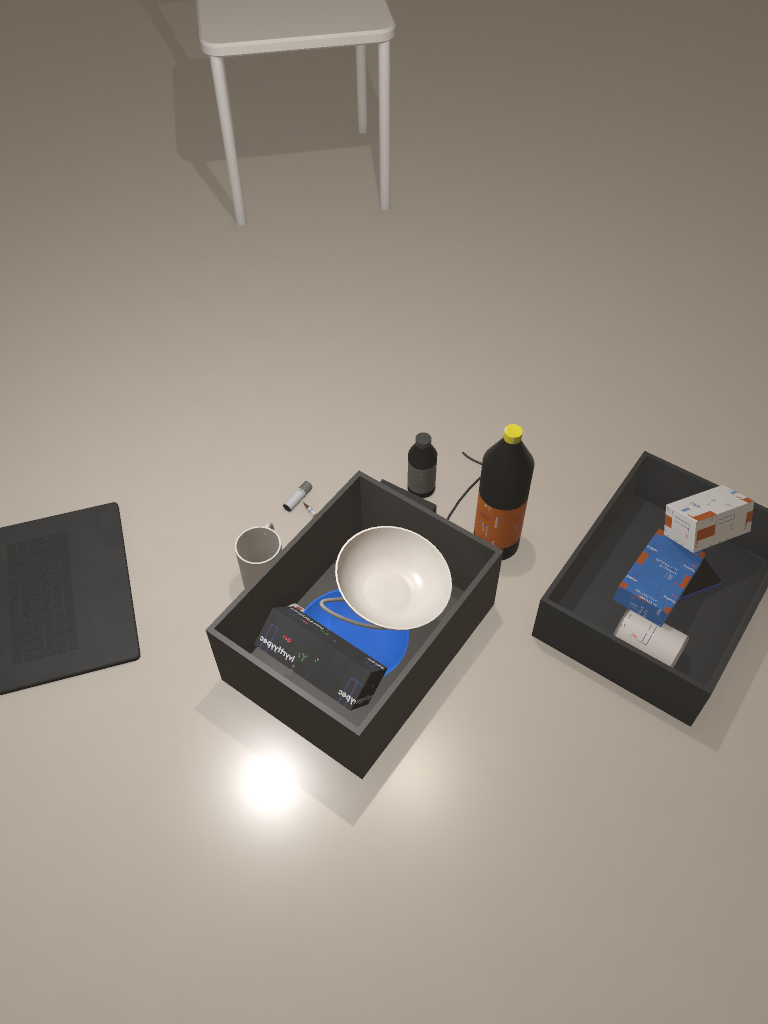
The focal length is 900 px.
Q: How long would a straight line from the laptop located at (64, 598) to the bottle located at (504, 491) be? Answer in a sentence.
A: The vector from the laptop located at (64, 598) to the bottle located at (504, 491) has a length of 0.81 m.
Q: Estimate the distance between the camera and the bottle located at (504, 491). Answer in a sentence.
A: Measured from the camera, the bottle located at (504, 491) is 1.52 m away.
Q: Measured from the camera, is the point at (34, 607) farther than the point at (527, 894)? Answer yes or no.
A: yes
